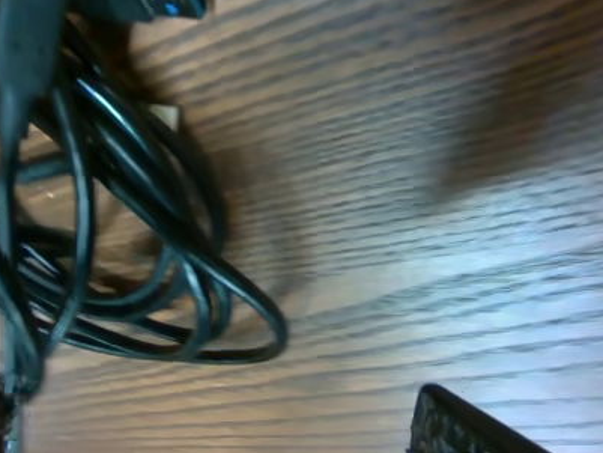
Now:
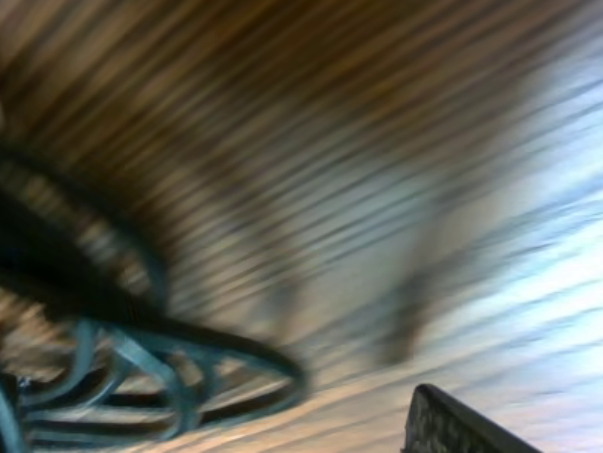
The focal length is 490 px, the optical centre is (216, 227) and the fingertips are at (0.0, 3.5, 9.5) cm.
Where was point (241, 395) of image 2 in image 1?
[236, 343]
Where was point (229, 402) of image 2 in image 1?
[224, 347]
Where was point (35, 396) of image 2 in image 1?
[93, 300]
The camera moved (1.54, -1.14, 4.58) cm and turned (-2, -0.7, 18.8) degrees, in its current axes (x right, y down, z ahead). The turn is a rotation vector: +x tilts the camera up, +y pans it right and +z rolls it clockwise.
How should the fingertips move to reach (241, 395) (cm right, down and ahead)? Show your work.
Same point in image 1: (236, 343)
Lens distortion: small
Corrected for the turn = (236, 343) rotated by (2, 0.7, -18.8) degrees = (275, 312)
Disparity in y = 312 - 395 = -83 px
Pixels from centre = 312 - 227 = 85 px
Depth = (focal length * move down - pixels from centre * move ahead) / disparity = (490 * (-1.14) - 85 * 4.58) / (-83) = (-558.6 - 389.3) / (-83) = -947.9 / (-83) = 11.4 cm
Right of the camera = (x - centre x) * depth / focal length = (241 - 216) * 11.4 / 490 = 0.6 cm
Down from the camera = (y - centre y) * depth / focal length = (395 - 227) * 11.4 / 490 = 3.9 cm
Offset = (right, down, depth) - fingertips = (0.6, 3.9, 11.4) - (0.0, 3.5, 9.5) = (0.6, 0.4, 1.9) cm
Between the fingers? no
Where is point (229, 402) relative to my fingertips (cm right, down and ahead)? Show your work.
Same point in image 1: (224, 347)
Lens distortion: small
Corrected for the turn = (224, 347) rotated by (2, 0.7, -18.8) degrees = (265, 320)
Disparity in y = 320 - 402 = -82 px
Pixels from centre = 320 - 227 = 93 px
Depth = (focal length * move down - pixels from centre * move ahead) / disparity = (490 * (-1.14) - 93 * 4.58) / (-82) = (-558.6 - 425.94) / (-82) = -984.54 / (-82) = 12.0 cm
Right of the camera = (x - centre x) * depth / focal length = (229 - 216) * 12.0 / 490 = 0.3 cm
Down from the camera = (y - centre y) * depth / focal length = (402 - 227) * 12.0 / 490 = 4.3 cm
Offset = (right, down, depth) - fingertips = (0.3, 4.3, 12.0) - (0.0, 3.5, 9.5) = (0.3, 0.8, 2.5) cm
Between the fingers? no
